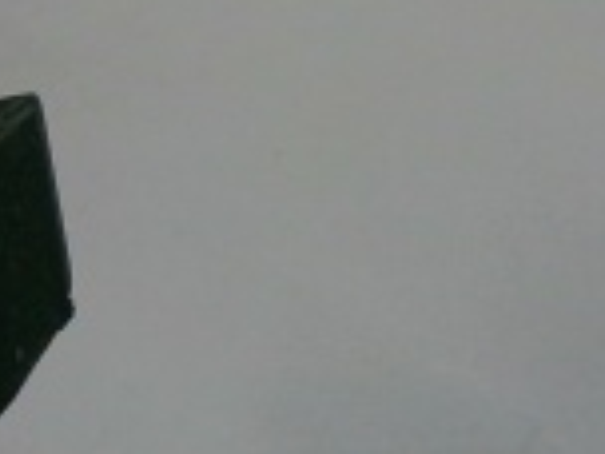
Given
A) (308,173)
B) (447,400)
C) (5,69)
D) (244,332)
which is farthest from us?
(5,69)

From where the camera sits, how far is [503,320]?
0.176 metres

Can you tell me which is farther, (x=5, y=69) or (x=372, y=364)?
(x=5, y=69)

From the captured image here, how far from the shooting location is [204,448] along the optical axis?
6.54 inches

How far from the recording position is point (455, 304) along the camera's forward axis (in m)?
0.181

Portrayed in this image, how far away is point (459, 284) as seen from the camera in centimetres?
18.5

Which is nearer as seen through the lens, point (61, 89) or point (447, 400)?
point (447, 400)

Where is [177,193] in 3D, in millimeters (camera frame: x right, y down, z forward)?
(-30, -9, 221)

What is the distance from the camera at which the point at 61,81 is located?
0.267 metres

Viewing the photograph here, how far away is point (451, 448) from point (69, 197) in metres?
0.119

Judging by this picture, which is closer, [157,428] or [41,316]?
[41,316]

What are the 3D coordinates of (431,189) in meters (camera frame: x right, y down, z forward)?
(0.032, -0.009, 0.209)

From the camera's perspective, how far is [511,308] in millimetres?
178

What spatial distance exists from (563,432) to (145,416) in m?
0.078

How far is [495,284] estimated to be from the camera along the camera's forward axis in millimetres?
183

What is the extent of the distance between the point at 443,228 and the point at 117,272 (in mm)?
74

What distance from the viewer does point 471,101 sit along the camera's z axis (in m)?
0.232

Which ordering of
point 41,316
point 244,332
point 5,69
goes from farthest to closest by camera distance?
1. point 5,69
2. point 244,332
3. point 41,316

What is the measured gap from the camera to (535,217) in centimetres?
19.6

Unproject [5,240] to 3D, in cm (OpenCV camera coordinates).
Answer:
(-2.7, 0.1, 8.4)

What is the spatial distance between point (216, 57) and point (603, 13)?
0.396 feet

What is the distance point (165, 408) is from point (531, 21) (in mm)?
162

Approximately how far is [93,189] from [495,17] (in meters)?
0.131
